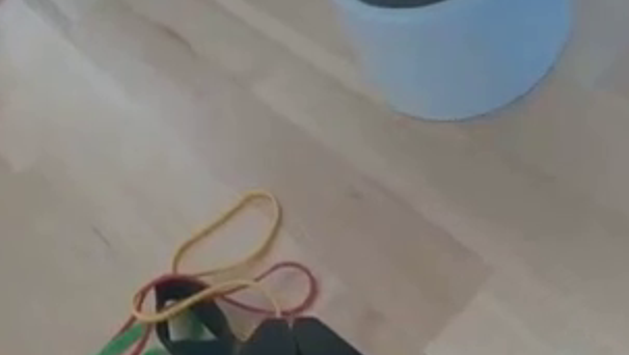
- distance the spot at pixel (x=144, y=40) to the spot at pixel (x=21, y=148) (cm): 11.5
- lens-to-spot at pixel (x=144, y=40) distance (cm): 46.4
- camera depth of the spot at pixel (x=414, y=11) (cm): 28.8
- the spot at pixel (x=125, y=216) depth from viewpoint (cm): 38.7
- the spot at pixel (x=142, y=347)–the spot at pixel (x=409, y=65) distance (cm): 18.8
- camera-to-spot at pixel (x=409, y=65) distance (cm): 31.6
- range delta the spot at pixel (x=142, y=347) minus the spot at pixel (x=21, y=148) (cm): -12.6
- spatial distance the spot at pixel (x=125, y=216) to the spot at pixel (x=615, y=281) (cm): 25.4
